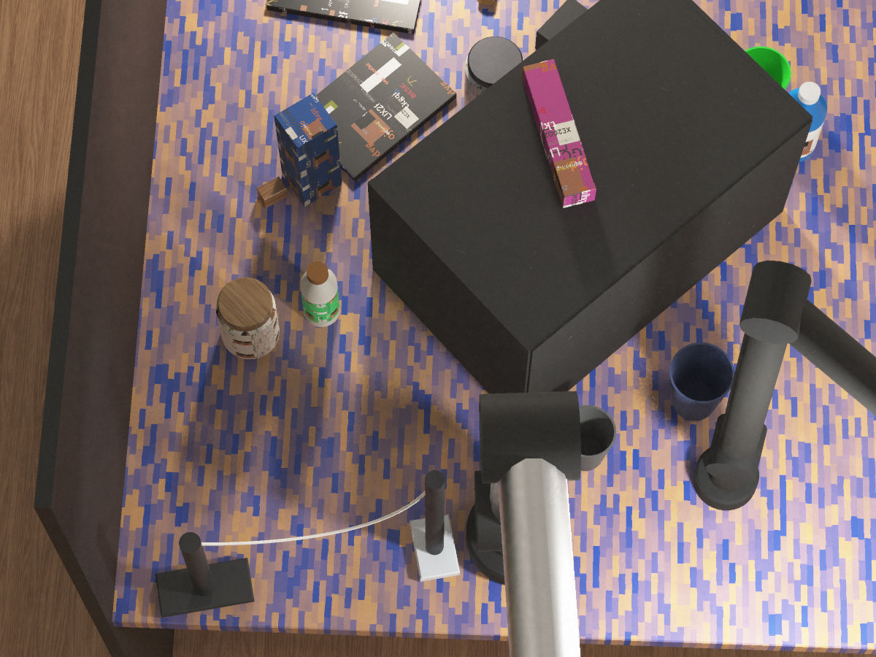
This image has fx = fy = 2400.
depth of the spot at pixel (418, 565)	3.29 m
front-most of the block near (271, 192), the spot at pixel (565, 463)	The spot at pixel (565, 463)
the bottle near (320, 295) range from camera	3.33 m
